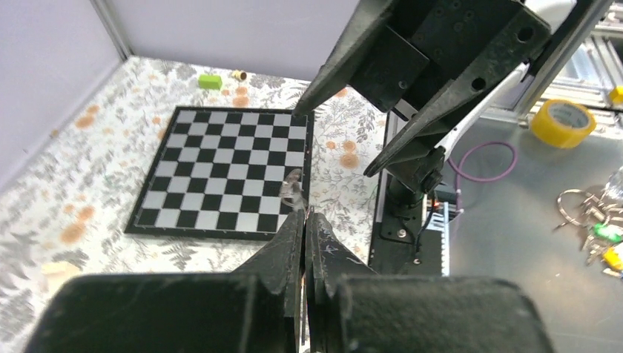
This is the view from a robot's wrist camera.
| depth to pixel (207, 96) | 77.5 centimetres |
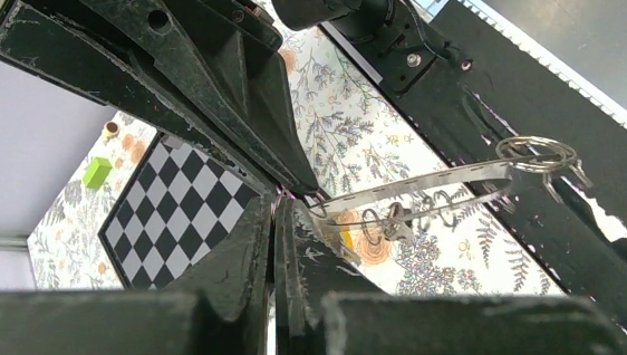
| depth to pixel (18, 40) | 15.6 centimetres |
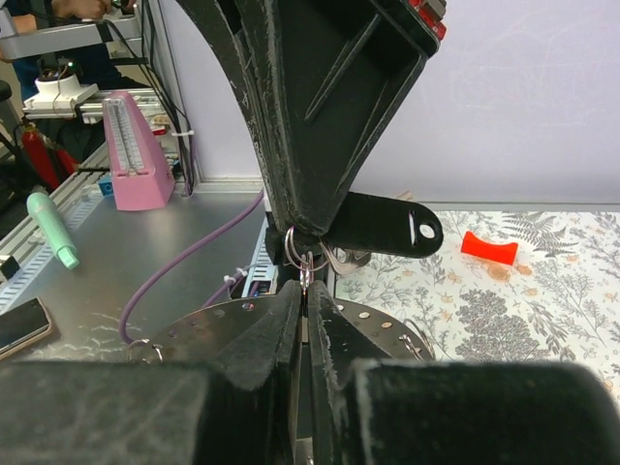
| depth to pixel (320, 108) | 14.0 centimetres |
